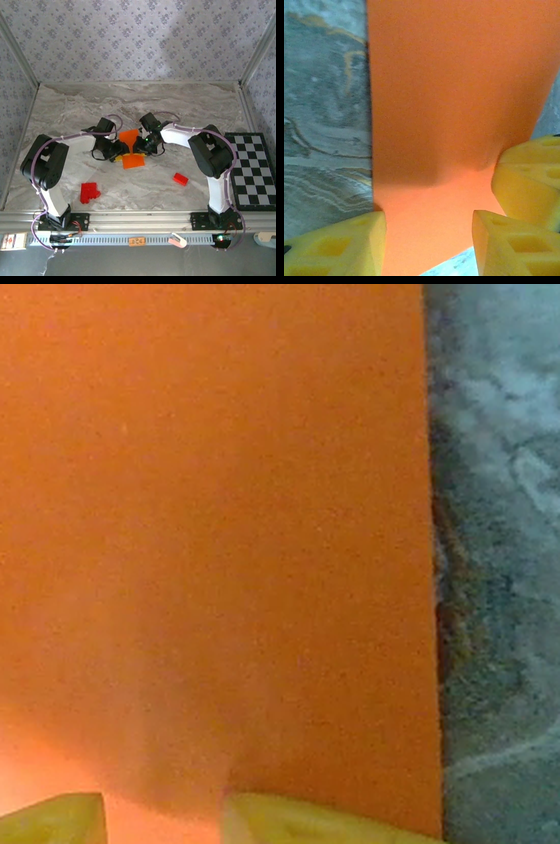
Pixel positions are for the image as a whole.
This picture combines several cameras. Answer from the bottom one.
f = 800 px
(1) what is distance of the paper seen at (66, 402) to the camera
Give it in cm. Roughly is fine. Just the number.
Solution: 8
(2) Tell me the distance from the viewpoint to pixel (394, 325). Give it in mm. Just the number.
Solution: 63
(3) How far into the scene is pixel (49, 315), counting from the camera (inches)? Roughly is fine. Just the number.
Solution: 3
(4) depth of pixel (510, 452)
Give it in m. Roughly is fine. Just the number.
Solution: 0.06
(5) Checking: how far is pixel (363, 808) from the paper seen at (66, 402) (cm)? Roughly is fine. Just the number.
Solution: 5
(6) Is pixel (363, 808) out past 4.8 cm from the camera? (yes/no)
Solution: Yes.
